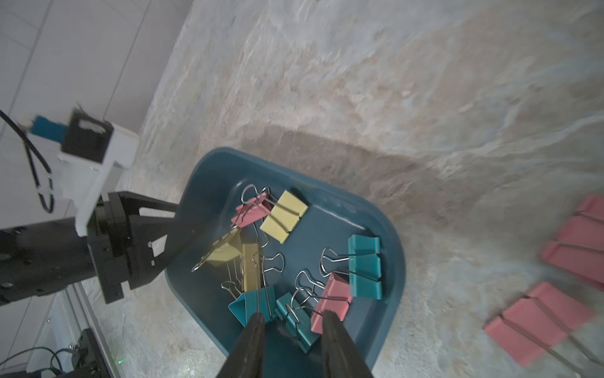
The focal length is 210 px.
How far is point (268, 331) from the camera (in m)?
0.22
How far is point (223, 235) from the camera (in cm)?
29.9
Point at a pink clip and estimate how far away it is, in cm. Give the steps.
Location: (336, 288)
Opposite edges: (318, 300), (346, 313)
Span in pixels = √((346 − 318)² + (313 − 300)²) = 31 px
True span ≈ 2.8 cm
Depth = focal length × true span / span in pixels = 210 × 2.8 / 31 = 19.0 cm
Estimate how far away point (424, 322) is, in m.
0.18
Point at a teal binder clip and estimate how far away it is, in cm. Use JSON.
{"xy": [363, 272], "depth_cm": 18.7}
